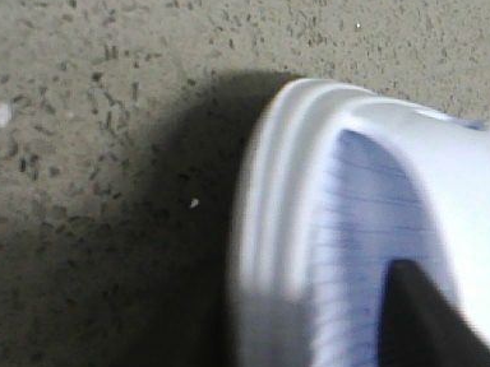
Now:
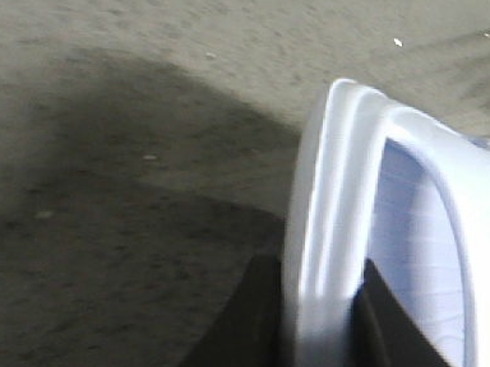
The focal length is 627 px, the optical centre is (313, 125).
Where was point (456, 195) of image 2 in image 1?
moved
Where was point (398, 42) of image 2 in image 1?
out of view
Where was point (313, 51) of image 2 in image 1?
[461, 24]
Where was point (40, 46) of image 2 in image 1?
[183, 11]
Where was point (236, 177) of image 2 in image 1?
hidden
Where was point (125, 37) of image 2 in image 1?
[271, 3]
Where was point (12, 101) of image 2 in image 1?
[154, 74]
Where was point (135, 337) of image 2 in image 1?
hidden
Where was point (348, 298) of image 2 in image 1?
moved
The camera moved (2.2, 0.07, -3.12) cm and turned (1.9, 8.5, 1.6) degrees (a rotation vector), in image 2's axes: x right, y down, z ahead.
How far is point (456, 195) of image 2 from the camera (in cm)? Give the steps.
Match in image 1: it moved, so can't triangulate
Depth by eye ~ 14.4 cm
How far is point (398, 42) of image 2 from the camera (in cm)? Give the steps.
Match in image 1: out of view, so can't triangulate
Depth by eye ~ 43.6 cm
